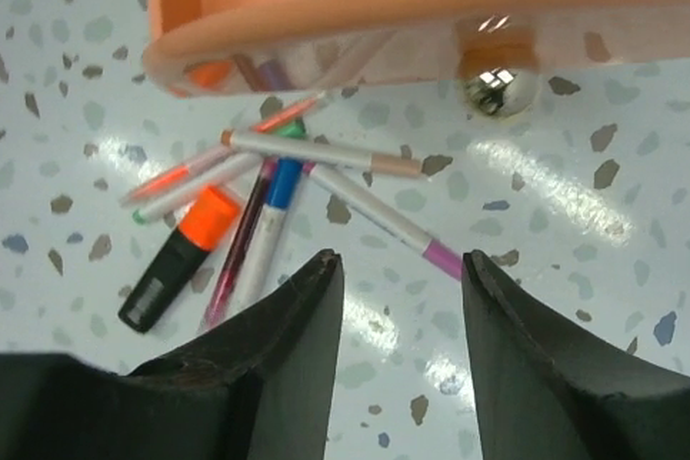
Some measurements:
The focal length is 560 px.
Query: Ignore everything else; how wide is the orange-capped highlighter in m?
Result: 0.025 metres
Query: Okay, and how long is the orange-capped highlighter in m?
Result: 0.107 metres
